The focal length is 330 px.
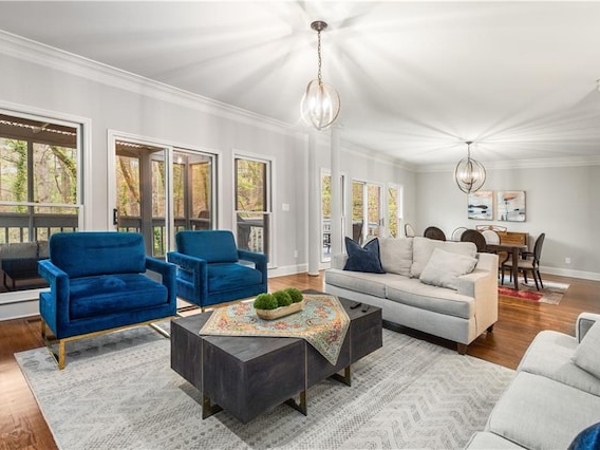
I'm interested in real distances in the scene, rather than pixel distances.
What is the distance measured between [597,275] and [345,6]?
25.7 feet

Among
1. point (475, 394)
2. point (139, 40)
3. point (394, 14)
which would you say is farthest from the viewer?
point (139, 40)

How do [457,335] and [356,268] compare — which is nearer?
[457,335]

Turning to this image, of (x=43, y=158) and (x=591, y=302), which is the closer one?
(x=43, y=158)

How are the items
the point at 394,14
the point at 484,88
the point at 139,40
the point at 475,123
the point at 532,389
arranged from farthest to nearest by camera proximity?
the point at 475,123
the point at 484,88
the point at 139,40
the point at 394,14
the point at 532,389

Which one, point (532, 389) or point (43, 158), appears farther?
point (43, 158)

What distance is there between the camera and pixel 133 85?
404 centimetres

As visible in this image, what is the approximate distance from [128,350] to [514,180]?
8.96m

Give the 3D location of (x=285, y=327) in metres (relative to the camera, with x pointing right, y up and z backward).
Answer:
(-0.08, -0.60, -1.95)

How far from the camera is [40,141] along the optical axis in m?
3.51

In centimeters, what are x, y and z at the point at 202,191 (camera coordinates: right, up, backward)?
(-146, 50, -495)

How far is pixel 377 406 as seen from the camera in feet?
6.39

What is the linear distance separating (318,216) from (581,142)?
5.14 m

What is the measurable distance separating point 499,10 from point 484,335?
2785 millimetres

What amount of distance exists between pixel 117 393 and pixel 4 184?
265 cm

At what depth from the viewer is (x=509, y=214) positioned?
8212mm

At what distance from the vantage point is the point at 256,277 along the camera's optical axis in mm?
3707

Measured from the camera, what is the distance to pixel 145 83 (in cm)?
411

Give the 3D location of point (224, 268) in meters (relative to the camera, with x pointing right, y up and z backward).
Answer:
(-0.83, -0.48, -3.66)

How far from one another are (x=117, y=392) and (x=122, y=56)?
10.6 ft

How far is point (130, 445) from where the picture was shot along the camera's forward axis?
62.8 inches

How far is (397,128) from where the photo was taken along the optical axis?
19.5ft

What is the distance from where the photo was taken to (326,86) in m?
2.95
